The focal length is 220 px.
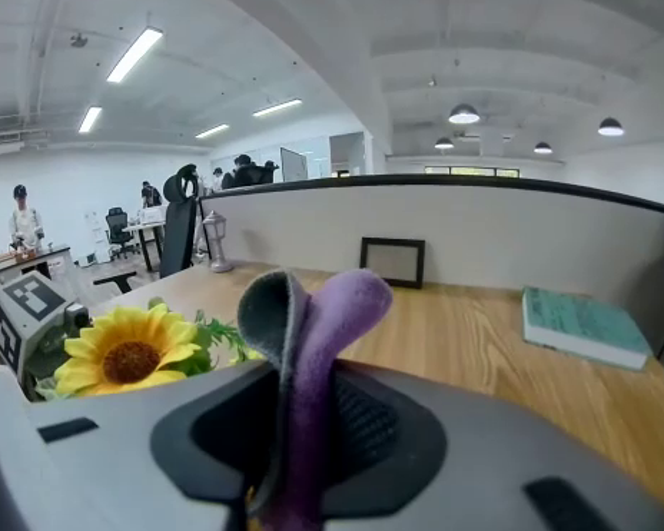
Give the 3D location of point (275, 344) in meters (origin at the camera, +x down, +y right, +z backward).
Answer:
(0.037, -0.026, -0.096)

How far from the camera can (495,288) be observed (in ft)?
1.54

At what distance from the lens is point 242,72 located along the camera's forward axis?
2919mm

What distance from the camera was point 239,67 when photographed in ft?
9.13

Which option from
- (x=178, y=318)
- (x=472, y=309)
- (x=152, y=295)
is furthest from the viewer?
(x=152, y=295)

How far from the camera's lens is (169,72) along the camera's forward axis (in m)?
2.29

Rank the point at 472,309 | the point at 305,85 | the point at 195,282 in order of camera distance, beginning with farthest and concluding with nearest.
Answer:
the point at 305,85 > the point at 195,282 > the point at 472,309

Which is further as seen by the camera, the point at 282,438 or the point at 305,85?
the point at 305,85

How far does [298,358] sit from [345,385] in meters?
0.02

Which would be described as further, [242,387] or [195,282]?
[195,282]

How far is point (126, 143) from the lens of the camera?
331.1 cm

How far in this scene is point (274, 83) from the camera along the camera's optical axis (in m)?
3.44

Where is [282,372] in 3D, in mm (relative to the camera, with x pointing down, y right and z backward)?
(49, -21, -90)

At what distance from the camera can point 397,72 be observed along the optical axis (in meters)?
3.17

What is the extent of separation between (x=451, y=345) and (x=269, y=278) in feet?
1.07

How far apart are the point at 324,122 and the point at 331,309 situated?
17.615ft

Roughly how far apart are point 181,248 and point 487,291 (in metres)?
1.02

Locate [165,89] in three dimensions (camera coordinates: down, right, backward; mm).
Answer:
(-3501, -3195, -2682)

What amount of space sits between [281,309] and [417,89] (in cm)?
546.6

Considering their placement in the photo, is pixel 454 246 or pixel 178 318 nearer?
pixel 178 318

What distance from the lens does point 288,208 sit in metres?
0.59

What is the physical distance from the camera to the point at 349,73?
2.10 meters
